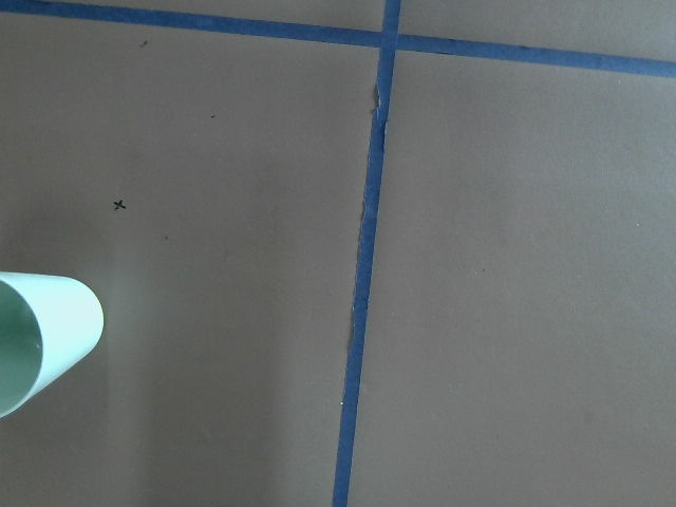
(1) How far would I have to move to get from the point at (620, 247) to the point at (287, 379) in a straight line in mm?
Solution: Best guess: 239 millimetres.
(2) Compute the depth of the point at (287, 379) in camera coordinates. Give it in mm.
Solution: Roughly 327 millimetres.
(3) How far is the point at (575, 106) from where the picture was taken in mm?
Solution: Maybe 322 millimetres.
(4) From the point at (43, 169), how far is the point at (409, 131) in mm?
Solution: It comes to 242 millimetres.
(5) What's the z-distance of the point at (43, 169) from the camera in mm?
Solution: Close to 322 millimetres.
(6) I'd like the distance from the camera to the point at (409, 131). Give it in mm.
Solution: The camera is 322 millimetres from the point at (409, 131).
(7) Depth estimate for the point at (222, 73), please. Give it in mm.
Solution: It's 320 millimetres away.
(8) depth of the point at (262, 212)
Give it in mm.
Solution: 324 millimetres, roughly.
